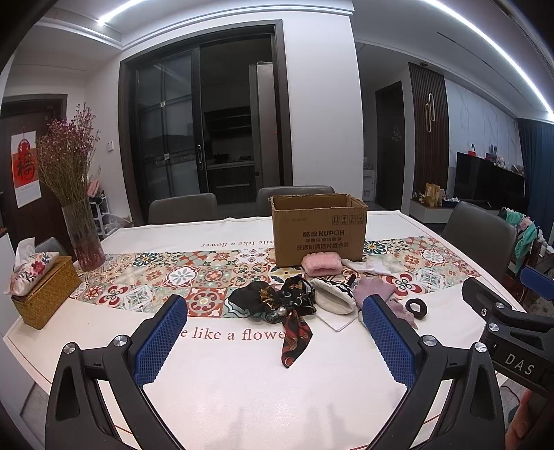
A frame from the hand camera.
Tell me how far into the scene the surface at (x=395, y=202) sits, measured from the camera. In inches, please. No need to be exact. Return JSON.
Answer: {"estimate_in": 116}
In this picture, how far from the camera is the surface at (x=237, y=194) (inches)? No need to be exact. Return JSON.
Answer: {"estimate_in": 144}
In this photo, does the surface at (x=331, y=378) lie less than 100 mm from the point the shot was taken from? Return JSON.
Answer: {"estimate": false}
